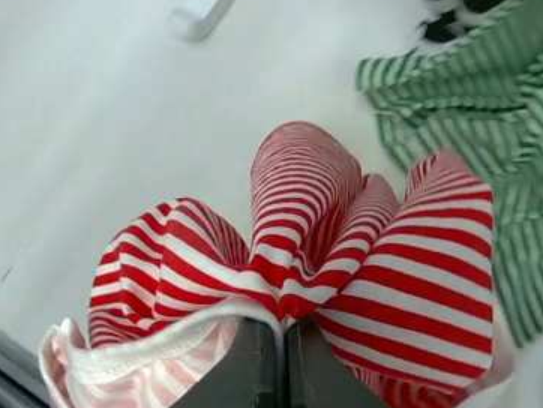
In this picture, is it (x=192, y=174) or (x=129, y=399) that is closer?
(x=129, y=399)

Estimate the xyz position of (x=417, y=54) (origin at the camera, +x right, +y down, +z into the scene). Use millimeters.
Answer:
(116, -118, 472)

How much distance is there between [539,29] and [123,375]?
411 mm

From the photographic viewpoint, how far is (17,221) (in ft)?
1.73

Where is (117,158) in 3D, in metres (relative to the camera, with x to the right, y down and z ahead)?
(-0.136, -0.040, 0.527)

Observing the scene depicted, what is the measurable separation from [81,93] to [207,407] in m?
0.52

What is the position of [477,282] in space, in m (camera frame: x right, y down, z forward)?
(0.049, 0.019, 0.136)

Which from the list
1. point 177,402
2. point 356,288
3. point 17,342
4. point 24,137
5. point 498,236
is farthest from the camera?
point 24,137

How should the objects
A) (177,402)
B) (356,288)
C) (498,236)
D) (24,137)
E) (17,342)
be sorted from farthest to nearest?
(24,137) > (17,342) > (498,236) > (356,288) > (177,402)

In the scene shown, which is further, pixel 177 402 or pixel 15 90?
pixel 15 90

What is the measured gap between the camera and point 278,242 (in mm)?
142

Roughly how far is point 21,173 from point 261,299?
467 mm

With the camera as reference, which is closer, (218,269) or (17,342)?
(218,269)

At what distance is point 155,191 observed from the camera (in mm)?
511

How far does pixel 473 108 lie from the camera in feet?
1.51

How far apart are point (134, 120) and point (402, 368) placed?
44.4 cm

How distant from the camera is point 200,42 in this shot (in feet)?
1.80

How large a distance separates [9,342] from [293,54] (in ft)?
1.14

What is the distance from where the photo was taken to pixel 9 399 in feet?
1.55

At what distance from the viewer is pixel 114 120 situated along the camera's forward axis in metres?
0.54

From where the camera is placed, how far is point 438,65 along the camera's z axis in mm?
436

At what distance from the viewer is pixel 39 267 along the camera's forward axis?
0.51 m

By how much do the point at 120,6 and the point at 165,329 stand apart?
1.641 ft
